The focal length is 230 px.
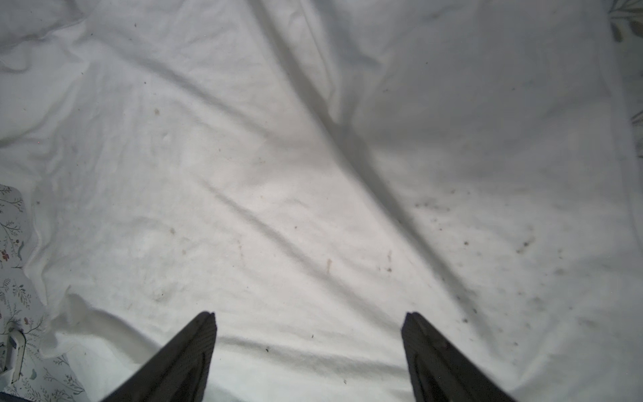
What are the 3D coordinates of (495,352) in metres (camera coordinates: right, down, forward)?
(0.134, 0.106, 0.163)

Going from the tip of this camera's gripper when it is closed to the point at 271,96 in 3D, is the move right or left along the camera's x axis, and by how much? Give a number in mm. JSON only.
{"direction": "left", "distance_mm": 33}

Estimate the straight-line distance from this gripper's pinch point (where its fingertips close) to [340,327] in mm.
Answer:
122

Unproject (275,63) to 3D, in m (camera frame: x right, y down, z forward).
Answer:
(-0.030, -0.104, 0.190)

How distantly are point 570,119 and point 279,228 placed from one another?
0.694 ft

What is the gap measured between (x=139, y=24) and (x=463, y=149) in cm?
32.1

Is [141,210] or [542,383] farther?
[141,210]

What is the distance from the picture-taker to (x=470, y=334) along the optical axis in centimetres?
16.7

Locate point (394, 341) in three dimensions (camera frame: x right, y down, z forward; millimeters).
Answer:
(69, 112, 185)

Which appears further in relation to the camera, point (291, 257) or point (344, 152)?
point (291, 257)

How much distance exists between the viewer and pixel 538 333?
0.154 m

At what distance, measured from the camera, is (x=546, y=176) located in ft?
0.471

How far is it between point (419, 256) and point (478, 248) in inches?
1.53

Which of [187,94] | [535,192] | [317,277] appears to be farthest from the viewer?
[187,94]

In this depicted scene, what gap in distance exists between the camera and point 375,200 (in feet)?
0.578

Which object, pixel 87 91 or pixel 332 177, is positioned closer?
pixel 332 177

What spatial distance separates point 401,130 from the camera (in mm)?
166

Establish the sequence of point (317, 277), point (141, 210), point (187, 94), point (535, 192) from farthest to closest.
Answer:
point (141, 210), point (187, 94), point (317, 277), point (535, 192)

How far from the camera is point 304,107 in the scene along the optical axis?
7.28 inches

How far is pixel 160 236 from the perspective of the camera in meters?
0.253

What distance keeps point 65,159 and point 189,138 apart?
0.673ft

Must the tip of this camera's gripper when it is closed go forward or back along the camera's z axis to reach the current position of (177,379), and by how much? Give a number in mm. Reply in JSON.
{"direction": "back", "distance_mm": 25}

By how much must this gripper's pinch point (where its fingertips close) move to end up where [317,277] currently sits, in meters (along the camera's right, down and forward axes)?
(0.007, 0.017, 0.105)

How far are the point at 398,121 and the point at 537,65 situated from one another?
8.4 cm

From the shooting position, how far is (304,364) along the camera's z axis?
213 mm

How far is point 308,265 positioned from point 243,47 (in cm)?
18.9

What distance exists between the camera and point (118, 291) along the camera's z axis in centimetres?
28.6
